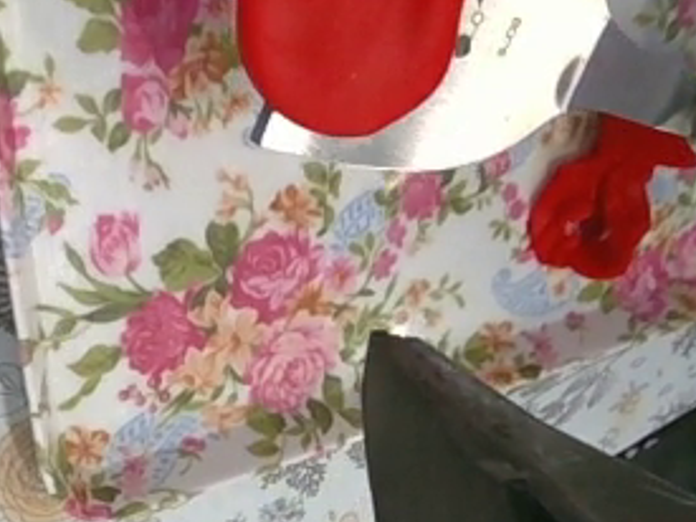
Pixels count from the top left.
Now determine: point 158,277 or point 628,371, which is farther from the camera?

Point 628,371.

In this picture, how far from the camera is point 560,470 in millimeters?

99 millimeters.

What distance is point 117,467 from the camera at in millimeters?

327 millimeters.

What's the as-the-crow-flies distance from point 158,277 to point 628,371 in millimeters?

210 millimeters.

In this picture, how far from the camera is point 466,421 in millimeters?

110 millimeters.

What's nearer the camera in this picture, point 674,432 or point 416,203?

Point 416,203.

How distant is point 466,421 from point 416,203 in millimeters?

248 millimeters.

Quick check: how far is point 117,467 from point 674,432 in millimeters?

244 millimeters.

